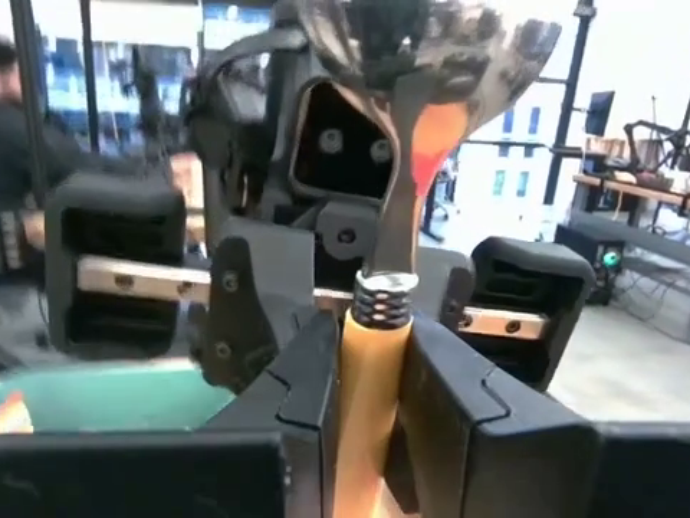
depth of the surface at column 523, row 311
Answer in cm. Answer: about 18.4 centimetres
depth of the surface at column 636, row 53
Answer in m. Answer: about 3.910 metres
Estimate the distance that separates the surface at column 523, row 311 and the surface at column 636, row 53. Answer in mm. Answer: about 4727 millimetres
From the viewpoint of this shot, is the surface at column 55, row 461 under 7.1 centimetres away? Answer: yep
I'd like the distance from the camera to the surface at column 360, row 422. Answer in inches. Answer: about 3.6 inches
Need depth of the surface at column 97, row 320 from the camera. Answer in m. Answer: about 0.164 metres
